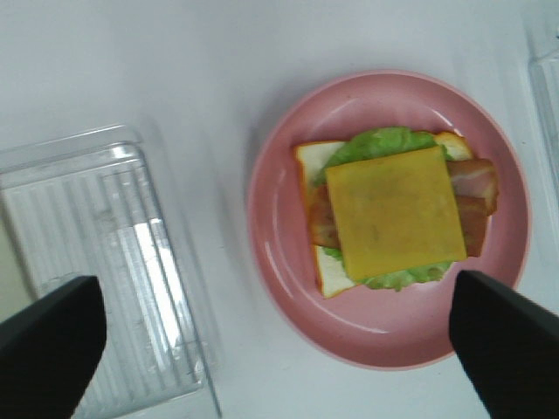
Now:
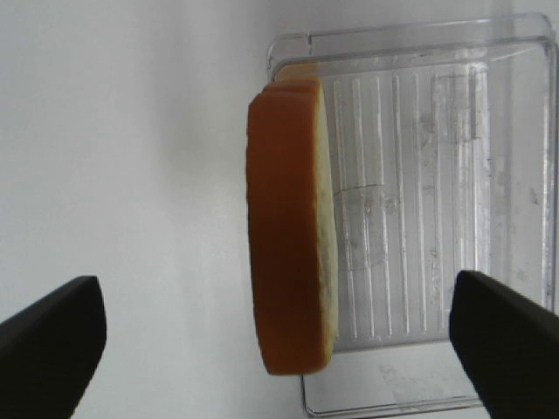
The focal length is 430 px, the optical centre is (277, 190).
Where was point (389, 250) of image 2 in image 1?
hidden
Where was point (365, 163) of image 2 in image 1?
[58, 256]
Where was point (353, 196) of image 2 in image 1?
[53, 287]
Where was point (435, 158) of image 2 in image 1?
[120, 241]
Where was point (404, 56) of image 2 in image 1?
[73, 164]
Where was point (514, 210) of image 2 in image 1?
[202, 271]
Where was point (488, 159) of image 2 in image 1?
[166, 233]
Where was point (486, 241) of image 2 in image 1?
[183, 301]
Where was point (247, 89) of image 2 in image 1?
out of view
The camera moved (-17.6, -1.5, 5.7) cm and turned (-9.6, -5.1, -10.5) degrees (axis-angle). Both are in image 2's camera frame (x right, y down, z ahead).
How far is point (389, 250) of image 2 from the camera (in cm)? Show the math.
Match in image 1: hidden, so can't triangulate
Depth by eye ≈ 26.6 cm
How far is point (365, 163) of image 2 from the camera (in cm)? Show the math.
Match in image 1: (58, 256)
Lens distortion: small
Corrected for the turn = (58, 256) rotated by (9.6, 5.1, 10.5) degrees = (103, 147)
Shift in x = 103 - 365 = -262 px
Pixels from centre = 103 - 277 = -174 px
Depth = (focal length * move right - pixels from centre * move ahead) / shift = (430 * (-17.6) - (-174) * 5.7) / (-262) = (-7568 - (-991.8)) / (-262) = -6576.2 / (-262) = 25.1 cm
